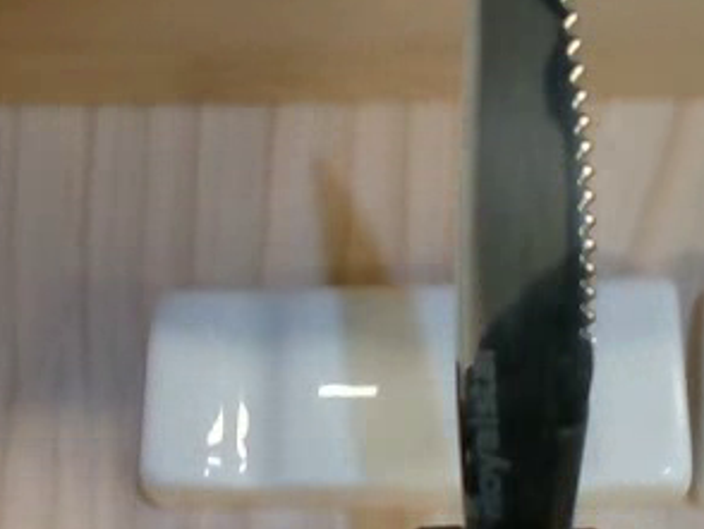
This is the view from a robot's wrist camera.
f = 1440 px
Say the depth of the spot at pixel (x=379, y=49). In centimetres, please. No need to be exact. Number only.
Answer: 29
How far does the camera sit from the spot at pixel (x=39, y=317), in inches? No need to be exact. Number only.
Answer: 12
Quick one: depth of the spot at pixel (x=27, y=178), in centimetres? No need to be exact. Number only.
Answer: 32
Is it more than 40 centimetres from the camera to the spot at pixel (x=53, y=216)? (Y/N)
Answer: N
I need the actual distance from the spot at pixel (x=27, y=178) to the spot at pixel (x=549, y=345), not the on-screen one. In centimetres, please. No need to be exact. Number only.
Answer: 19
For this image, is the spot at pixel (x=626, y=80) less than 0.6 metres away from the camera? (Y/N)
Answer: Y
